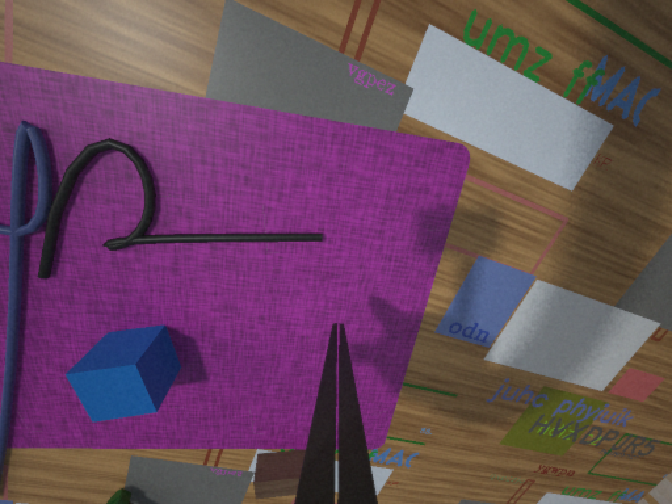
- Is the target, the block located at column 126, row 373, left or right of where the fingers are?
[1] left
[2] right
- 1
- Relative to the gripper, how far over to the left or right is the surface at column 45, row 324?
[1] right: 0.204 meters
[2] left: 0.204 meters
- 2
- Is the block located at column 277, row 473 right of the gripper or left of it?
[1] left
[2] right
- 1
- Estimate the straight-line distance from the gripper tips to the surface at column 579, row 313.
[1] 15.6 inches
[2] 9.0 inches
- 2
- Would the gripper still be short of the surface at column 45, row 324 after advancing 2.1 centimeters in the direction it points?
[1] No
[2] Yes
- 2
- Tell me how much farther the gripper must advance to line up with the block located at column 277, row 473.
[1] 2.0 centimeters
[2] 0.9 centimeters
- 1
